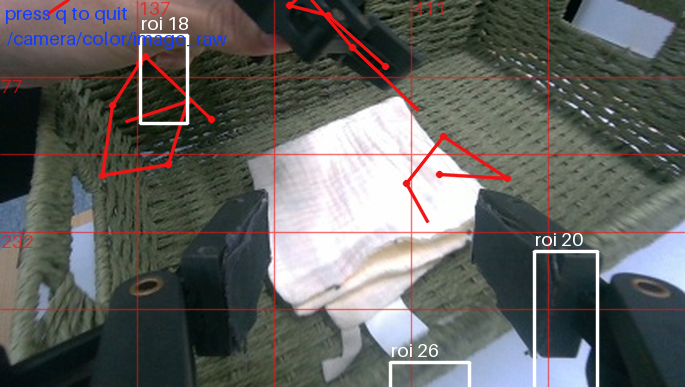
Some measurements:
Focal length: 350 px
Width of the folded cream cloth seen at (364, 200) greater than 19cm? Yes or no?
No
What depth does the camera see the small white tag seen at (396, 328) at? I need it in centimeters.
20.8cm
